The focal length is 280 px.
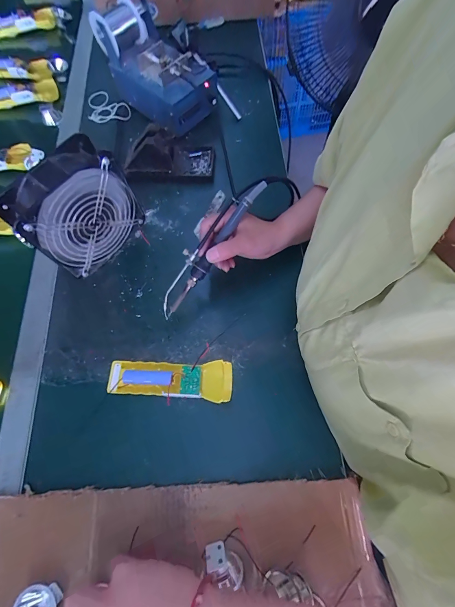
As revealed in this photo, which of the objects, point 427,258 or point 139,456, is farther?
point 139,456

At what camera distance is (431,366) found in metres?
0.181

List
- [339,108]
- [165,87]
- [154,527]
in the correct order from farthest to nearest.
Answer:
[339,108] → [165,87] → [154,527]

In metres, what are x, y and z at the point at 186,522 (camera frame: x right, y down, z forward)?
(-0.047, 0.249, 0.321)

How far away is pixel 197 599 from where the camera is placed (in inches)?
8.87

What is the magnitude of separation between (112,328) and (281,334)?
0.813 feet

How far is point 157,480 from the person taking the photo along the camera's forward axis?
0.342 metres

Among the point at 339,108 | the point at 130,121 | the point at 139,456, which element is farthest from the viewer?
the point at 339,108

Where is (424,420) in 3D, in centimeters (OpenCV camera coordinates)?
(13.9, 8.2, 19.9)

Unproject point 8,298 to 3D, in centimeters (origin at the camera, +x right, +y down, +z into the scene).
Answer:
(-90.9, -2.1, 116.9)

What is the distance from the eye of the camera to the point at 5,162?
51.1 cm

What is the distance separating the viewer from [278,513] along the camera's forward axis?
1.053 feet

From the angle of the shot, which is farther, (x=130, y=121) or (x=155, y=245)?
(x=130, y=121)

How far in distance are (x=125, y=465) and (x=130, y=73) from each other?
0.642 meters

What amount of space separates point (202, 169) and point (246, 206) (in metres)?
0.211

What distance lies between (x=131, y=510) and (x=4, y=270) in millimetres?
1119

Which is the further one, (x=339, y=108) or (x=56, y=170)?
(x=339, y=108)

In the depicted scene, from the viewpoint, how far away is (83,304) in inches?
16.90

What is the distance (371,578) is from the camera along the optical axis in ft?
0.983

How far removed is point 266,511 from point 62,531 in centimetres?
23.6

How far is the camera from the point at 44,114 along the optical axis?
56.8 centimetres

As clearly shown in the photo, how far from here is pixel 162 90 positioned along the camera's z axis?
50.1 centimetres

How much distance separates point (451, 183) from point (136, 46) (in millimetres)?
600
